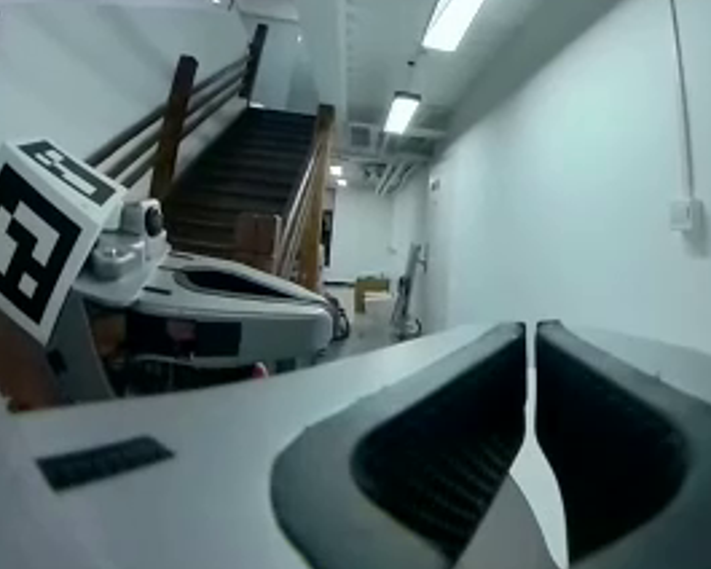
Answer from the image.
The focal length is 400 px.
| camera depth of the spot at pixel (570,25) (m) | 1.43 |
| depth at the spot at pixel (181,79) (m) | 3.75 |
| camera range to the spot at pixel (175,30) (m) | 3.54 |
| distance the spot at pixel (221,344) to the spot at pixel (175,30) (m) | 4.38 |
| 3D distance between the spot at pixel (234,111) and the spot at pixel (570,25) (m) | 4.73 |
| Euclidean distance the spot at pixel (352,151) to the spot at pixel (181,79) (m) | 2.03 |
